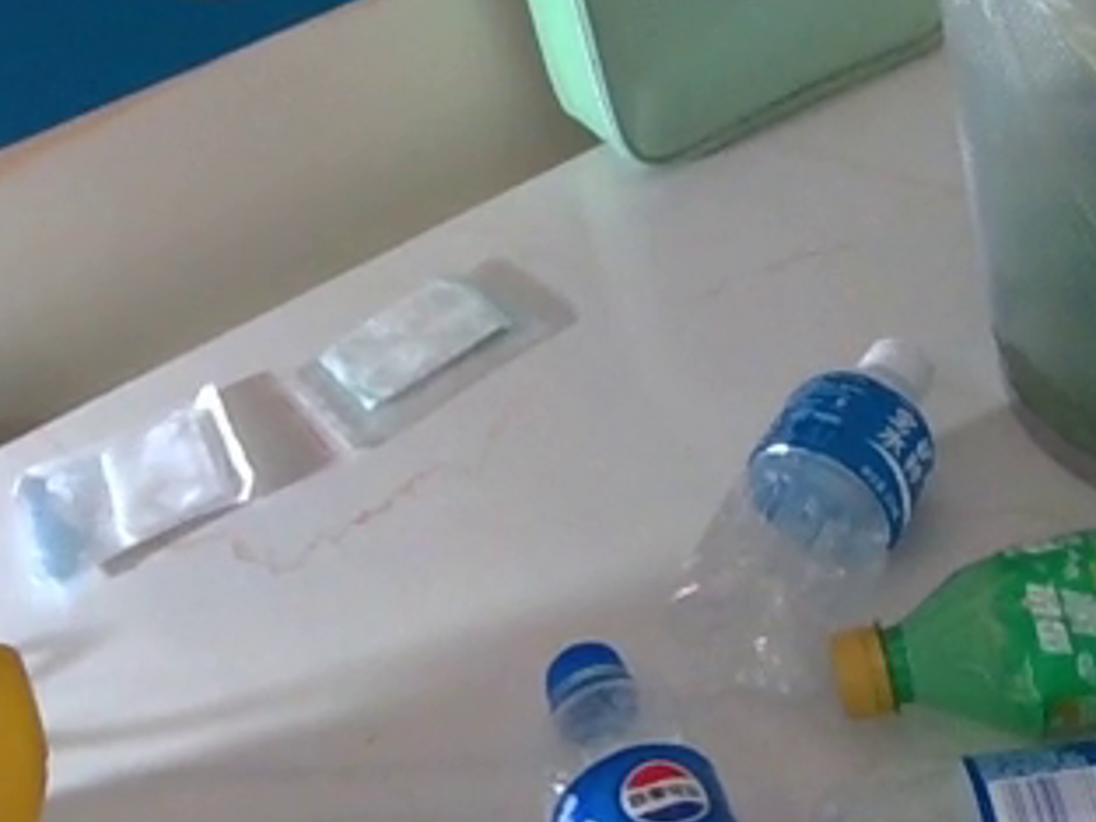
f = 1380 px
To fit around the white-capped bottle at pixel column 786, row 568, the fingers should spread 0.061 metres.
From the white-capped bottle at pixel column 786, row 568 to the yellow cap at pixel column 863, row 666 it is 0.052 metres.
